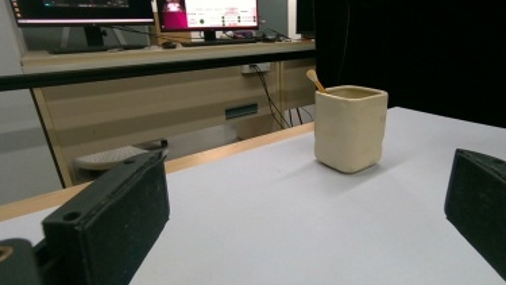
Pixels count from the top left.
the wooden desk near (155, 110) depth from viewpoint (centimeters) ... 139.0
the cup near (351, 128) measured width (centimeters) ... 9.5
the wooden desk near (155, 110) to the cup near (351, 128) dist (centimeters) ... 121.8
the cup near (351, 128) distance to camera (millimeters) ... 378
